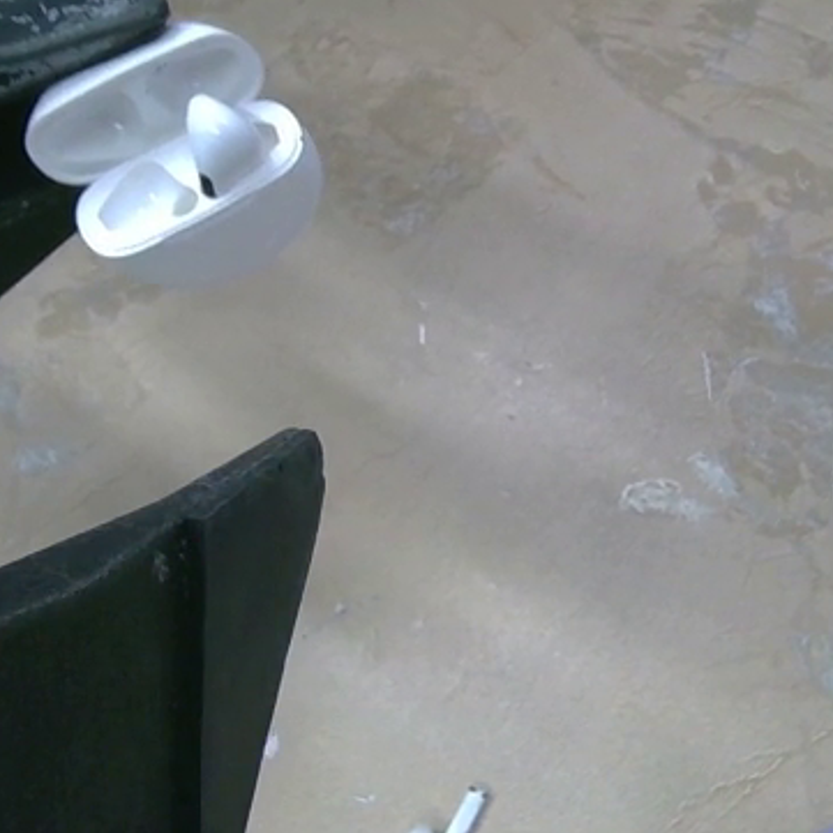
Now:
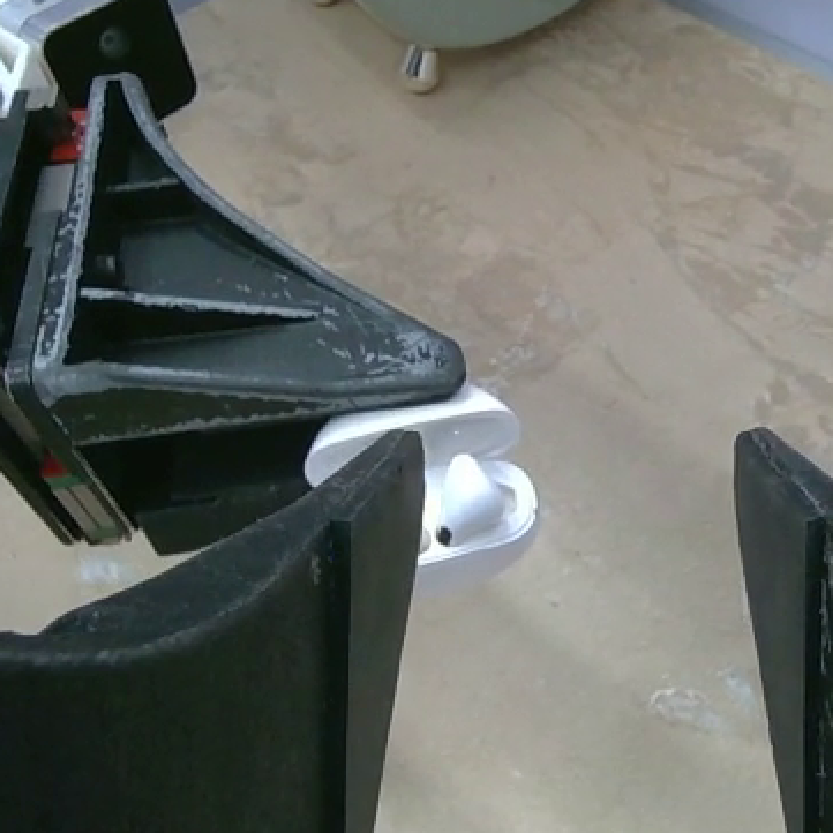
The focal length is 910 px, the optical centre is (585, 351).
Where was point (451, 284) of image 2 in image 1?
[362, 116]
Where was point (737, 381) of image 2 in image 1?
[676, 167]
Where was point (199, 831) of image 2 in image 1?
on the gripper
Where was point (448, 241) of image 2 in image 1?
[354, 71]
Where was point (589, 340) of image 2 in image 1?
[515, 149]
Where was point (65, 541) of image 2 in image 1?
moved
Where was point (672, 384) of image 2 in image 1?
[608, 180]
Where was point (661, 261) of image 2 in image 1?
[582, 58]
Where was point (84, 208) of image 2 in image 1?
out of view
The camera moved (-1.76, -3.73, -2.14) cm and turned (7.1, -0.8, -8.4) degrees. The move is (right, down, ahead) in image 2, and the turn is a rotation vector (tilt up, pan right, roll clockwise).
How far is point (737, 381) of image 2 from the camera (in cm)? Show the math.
Match in image 1: (676, 167)
Lens distortion: small
Without the rotation = (676, 167) rotated by (-7.1, 0.8, 8.4) degrees = (705, 297)
Disparity in y = 297 - 381 = -84 px
Pixels from centre = 297 - 351 = -54 px
Depth = (focal length * move down - pixels from centre * move ahead) / disparity = (910 * (-3.73) - (-54) * (-2.14)) / (-84) = (-3394.3 - 115.56) / (-84) = -3509.86 / (-84) = 41.8 cm
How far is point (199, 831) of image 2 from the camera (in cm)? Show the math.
Match in image 1: it moves with the camera, so can't triangulate
Estimated depth ~ 6.8 cm
